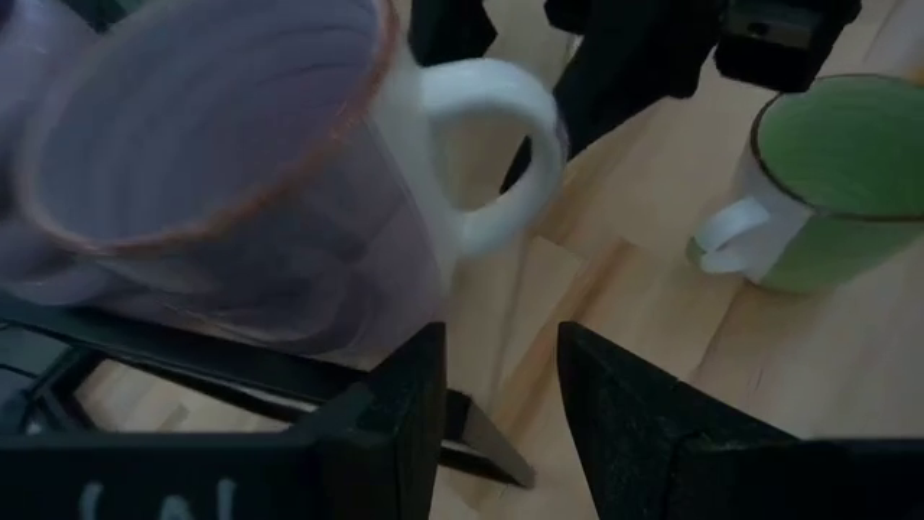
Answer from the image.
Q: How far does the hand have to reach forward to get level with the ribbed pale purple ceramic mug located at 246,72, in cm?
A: 3.1 centimeters
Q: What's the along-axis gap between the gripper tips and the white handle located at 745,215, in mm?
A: 122 millimeters
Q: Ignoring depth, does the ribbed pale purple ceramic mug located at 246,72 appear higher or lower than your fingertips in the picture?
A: higher
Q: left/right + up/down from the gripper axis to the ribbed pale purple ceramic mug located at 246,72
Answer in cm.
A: 6.6 centimeters to the left / 6.1 centimeters up
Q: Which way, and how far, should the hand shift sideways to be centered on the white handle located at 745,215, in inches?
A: 4.9 inches to the right
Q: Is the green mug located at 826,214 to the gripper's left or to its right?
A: right
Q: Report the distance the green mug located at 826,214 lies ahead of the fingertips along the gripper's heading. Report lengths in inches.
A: 3.8 inches
